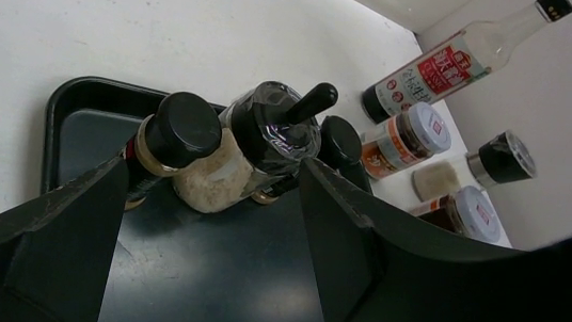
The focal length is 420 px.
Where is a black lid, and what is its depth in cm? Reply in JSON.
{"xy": [184, 130], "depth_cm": 22.6}
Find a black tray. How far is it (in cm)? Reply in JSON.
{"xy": [209, 291], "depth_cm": 30.8}
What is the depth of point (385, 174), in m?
0.495
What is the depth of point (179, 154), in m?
0.228
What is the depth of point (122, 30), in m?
0.380
